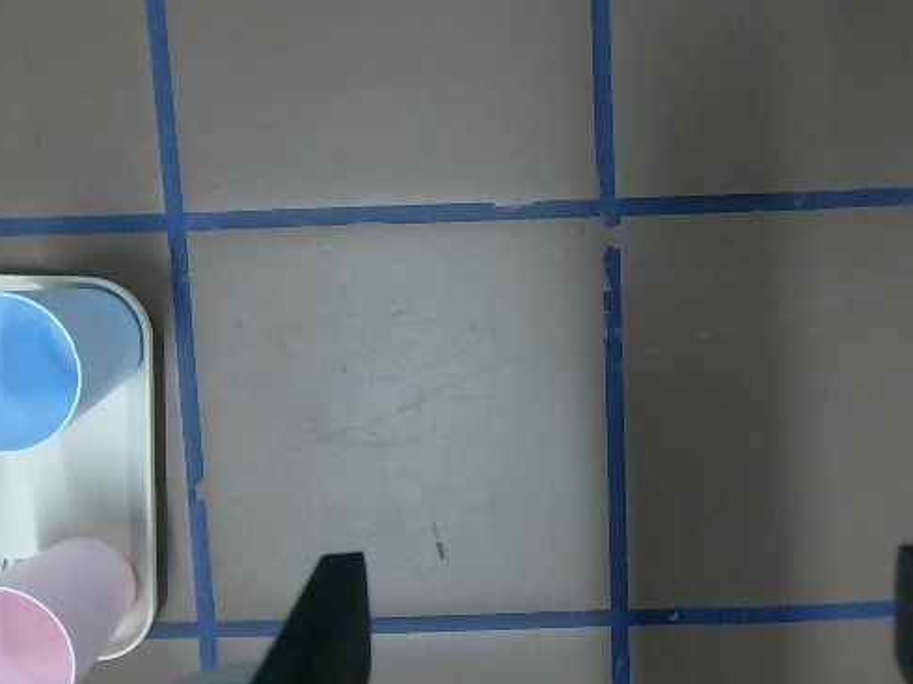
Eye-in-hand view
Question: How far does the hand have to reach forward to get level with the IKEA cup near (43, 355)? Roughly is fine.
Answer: 31 centimetres.

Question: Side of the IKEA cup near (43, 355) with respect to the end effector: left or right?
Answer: Left.

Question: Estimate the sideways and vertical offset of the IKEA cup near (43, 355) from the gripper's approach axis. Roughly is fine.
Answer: Left 29 centimetres, then down 3 centimetres.

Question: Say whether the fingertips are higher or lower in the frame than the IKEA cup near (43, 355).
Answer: Lower.

